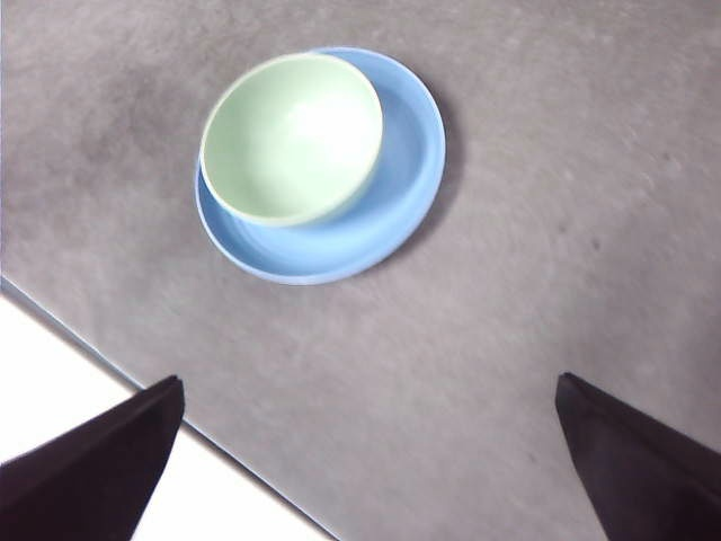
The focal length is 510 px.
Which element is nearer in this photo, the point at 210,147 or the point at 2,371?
the point at 210,147

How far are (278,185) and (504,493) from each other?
0.27 metres

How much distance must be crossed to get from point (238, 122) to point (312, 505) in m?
0.28

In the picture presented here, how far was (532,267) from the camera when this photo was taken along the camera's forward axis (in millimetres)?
353

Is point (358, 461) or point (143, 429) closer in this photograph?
point (143, 429)

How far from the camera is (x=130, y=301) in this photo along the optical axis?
1.366 feet

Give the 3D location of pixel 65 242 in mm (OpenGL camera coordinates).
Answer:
(-266, 23, -448)

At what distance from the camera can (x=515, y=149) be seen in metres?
0.38

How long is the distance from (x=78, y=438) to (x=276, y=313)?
0.29m

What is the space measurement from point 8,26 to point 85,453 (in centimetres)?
65.6

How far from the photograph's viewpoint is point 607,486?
0.327 feet

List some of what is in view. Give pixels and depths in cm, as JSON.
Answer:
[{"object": "green bowl", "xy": [294, 138], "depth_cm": 41.2}]

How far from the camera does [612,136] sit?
1.214 ft

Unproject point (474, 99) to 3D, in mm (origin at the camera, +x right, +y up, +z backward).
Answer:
(83, 134, -404)

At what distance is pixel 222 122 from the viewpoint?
0.39m

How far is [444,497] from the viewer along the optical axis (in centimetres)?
32.2

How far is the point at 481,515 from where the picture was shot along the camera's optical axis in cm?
31.5

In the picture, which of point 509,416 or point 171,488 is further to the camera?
point 171,488
